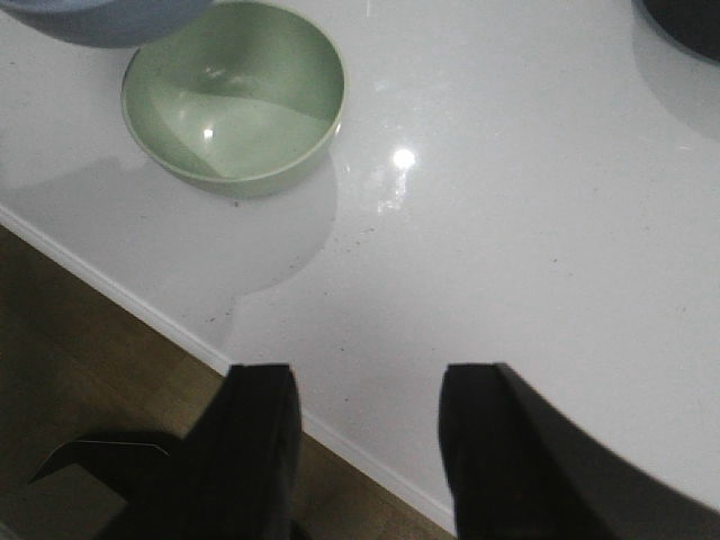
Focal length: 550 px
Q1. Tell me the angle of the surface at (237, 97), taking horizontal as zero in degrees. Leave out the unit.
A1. 11

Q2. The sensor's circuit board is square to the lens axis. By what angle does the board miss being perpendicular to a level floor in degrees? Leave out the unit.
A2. 69

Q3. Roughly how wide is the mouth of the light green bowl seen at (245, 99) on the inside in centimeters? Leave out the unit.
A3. 12.4

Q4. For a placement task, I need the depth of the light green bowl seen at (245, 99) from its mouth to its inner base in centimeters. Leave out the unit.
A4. 4.9

